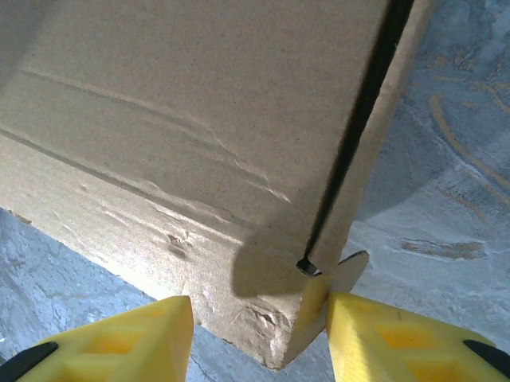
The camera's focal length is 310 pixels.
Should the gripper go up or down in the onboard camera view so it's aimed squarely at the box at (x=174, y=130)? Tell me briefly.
Up, in the camera frame.
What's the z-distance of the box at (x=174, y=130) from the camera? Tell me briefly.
Somewhere near 9 cm.
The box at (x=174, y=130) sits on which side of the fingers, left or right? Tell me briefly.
Easy: left.
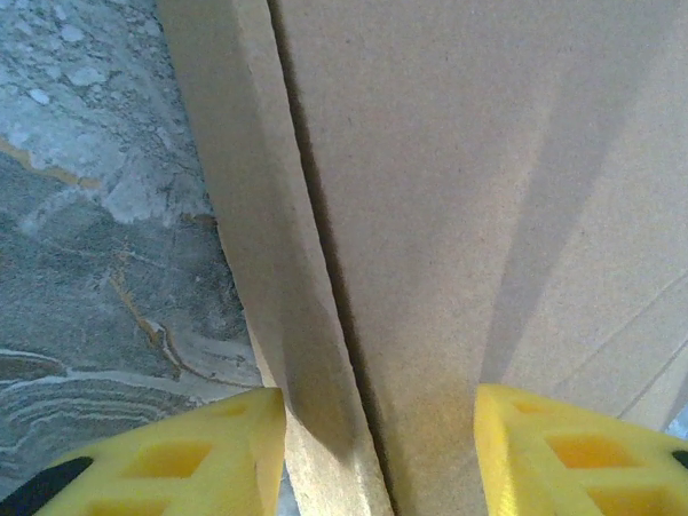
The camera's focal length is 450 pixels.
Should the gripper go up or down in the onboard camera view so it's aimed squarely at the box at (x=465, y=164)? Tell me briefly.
Up, in the camera frame.
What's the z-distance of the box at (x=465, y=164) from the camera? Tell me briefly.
Somewhere near 9 cm.
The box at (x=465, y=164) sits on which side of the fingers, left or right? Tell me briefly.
Easy: right.
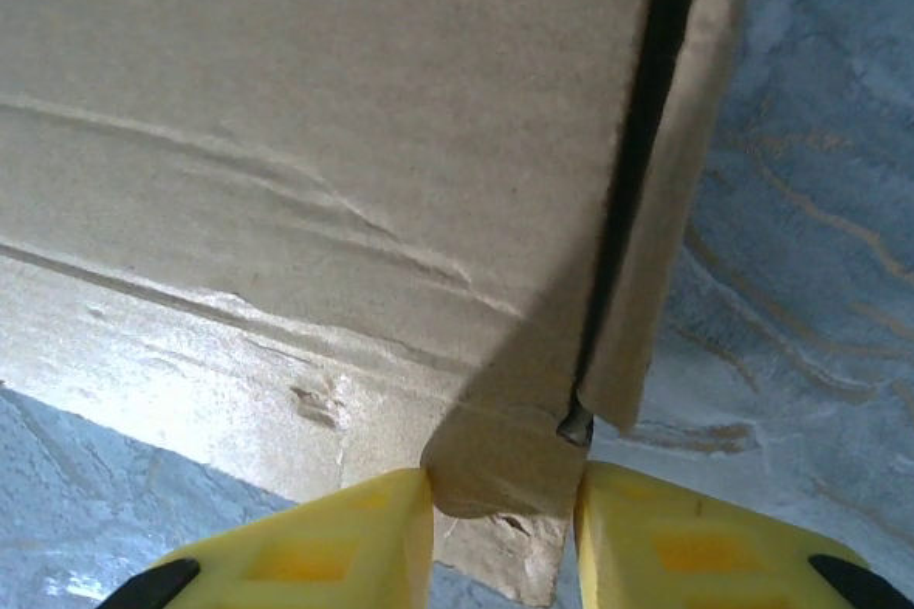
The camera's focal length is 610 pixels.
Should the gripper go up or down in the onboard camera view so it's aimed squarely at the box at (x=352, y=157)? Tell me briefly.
Up, in the camera frame.
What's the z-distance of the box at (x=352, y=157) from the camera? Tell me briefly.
Somewhere near 9 cm.
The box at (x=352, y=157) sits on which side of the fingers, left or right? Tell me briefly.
Easy: left.
